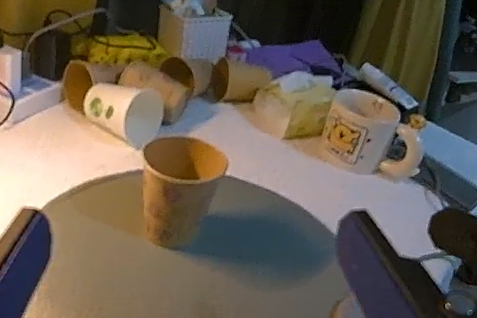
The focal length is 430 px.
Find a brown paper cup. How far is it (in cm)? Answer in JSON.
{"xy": [179, 189], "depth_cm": 33.0}
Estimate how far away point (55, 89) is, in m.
0.583
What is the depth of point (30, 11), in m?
0.564
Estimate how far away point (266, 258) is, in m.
0.370
